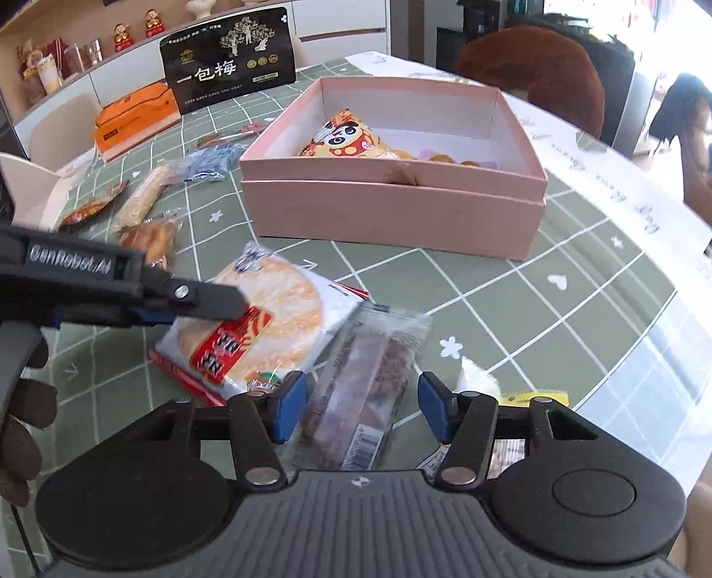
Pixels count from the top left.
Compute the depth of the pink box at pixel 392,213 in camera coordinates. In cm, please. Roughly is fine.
21
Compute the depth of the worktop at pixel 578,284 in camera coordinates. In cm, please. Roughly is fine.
20
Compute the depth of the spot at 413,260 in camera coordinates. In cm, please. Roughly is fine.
22
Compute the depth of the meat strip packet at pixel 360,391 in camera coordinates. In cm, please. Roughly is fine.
16
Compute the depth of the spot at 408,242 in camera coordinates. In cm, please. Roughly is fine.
22
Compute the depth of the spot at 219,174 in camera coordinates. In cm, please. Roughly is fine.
30
